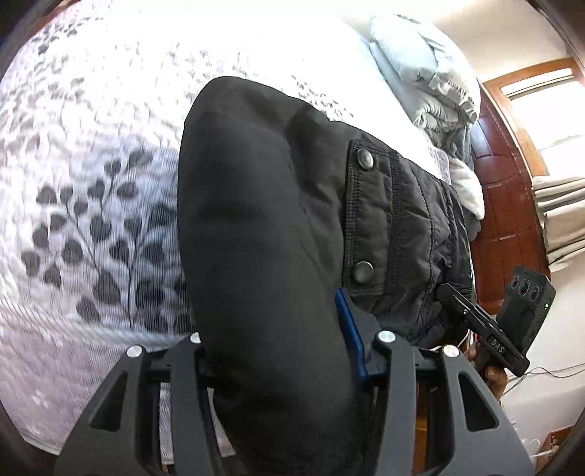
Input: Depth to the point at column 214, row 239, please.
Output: 8.0 cm
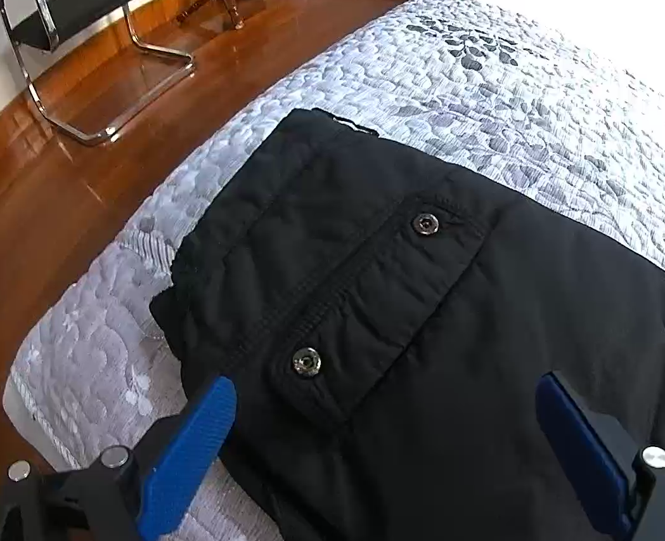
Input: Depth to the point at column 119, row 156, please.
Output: 110.0 cm
